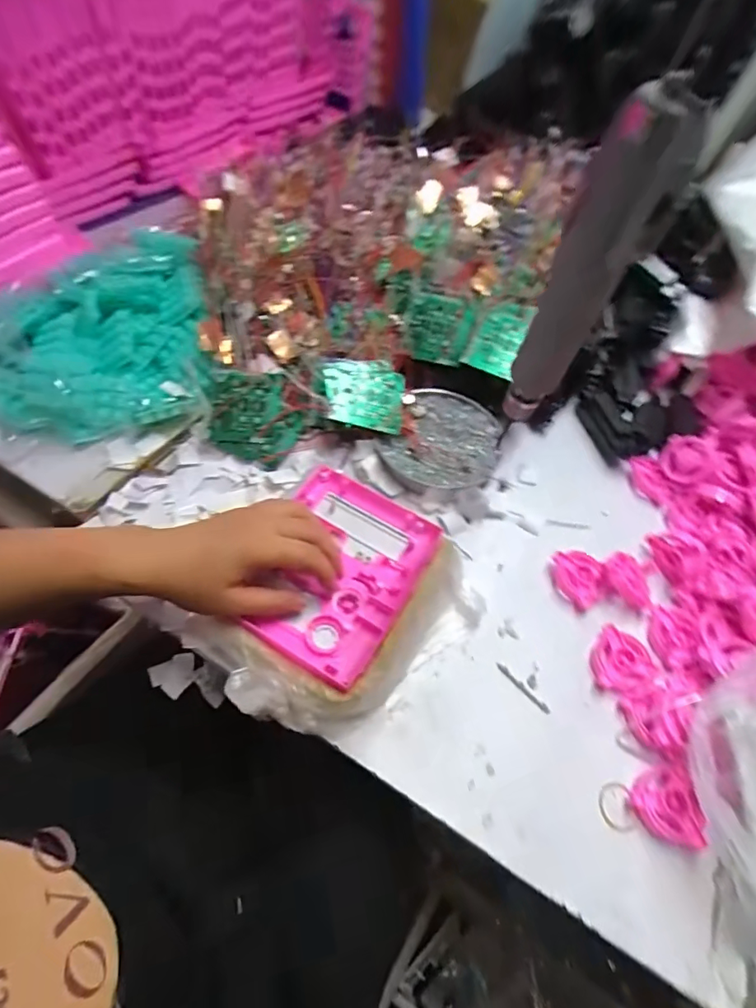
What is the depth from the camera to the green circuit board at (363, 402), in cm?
53.2
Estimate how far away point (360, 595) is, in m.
0.420
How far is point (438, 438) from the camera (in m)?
0.536
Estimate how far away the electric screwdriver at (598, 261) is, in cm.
28.3
